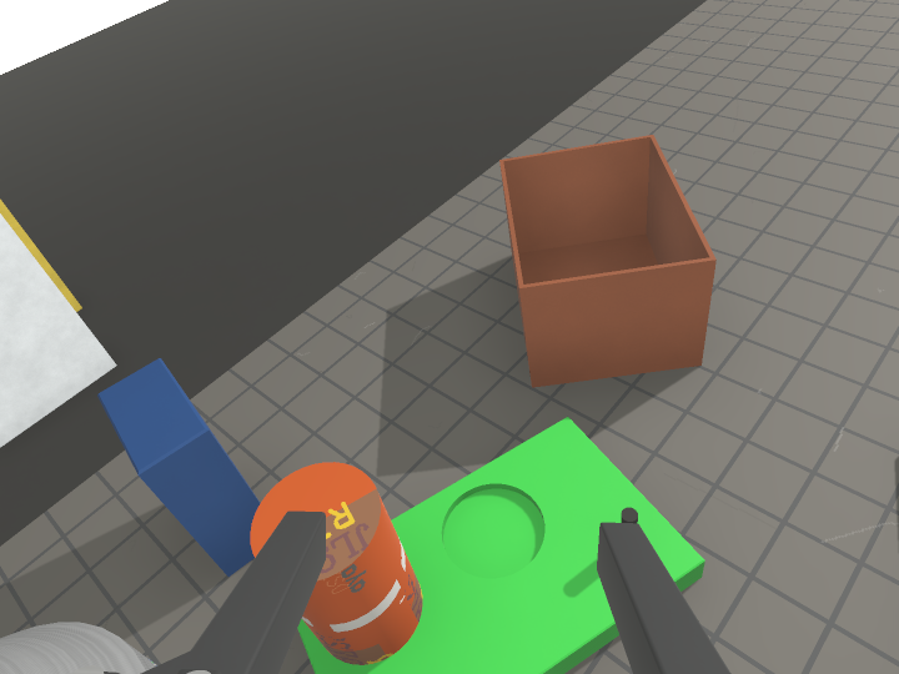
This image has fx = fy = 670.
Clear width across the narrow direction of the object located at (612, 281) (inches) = 2.8
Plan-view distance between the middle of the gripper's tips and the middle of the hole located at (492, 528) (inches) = 2.0
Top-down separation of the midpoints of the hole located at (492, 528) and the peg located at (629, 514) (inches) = 1.9
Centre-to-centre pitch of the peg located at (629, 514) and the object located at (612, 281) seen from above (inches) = 5.4
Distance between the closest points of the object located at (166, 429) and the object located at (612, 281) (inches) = 4.9
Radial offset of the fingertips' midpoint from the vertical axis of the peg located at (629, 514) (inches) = 2.4
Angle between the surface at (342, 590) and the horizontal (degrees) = 90
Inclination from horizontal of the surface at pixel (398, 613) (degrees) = 90
